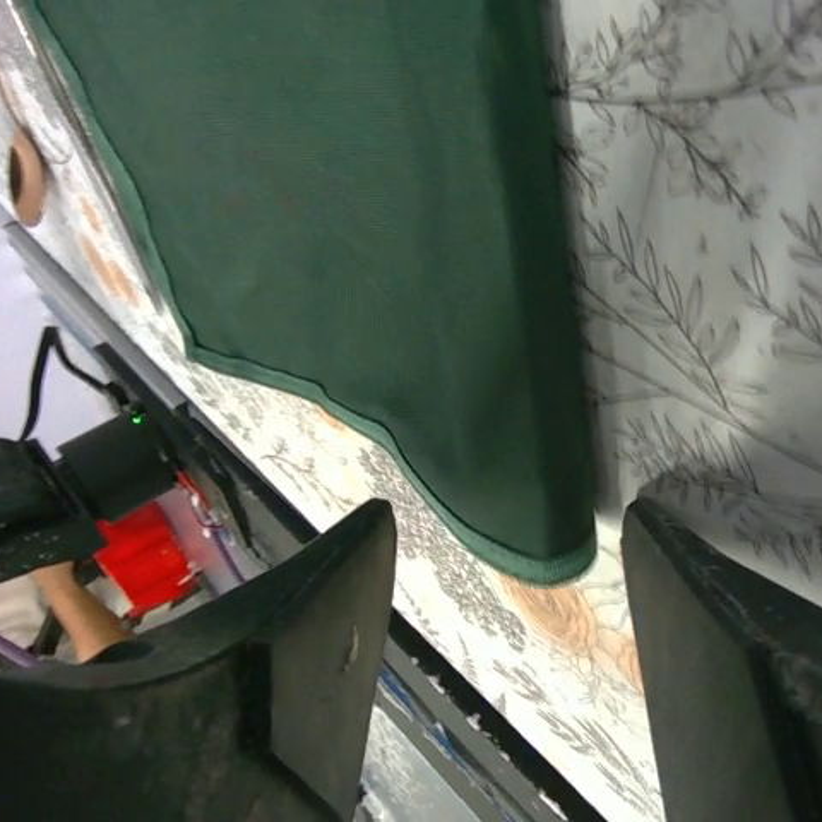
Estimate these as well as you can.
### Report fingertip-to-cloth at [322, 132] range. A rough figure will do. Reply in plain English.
The fingertips are 4 inches from the cloth at [322, 132].

